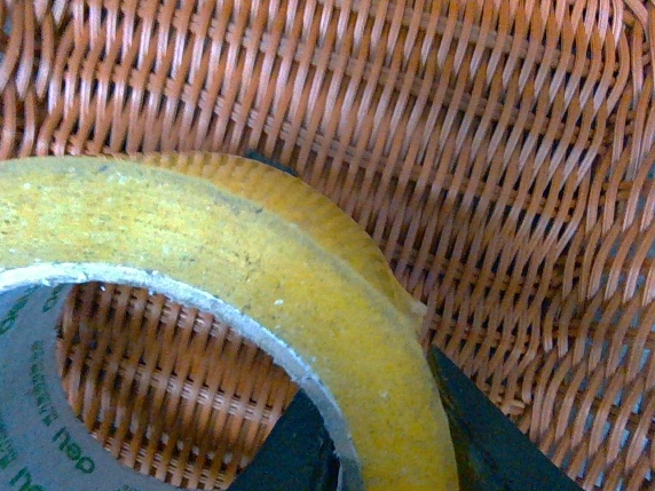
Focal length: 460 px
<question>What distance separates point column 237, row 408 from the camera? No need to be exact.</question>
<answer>About 15cm.</answer>
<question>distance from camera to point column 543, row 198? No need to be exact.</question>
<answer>About 14cm.</answer>
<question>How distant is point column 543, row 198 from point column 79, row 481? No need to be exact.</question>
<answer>About 15cm.</answer>
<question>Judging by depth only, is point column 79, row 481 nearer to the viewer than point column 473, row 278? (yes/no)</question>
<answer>Yes.</answer>
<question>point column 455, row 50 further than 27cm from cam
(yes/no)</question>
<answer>No.</answer>
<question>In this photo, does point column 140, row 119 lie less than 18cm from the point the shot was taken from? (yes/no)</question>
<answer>Yes.</answer>
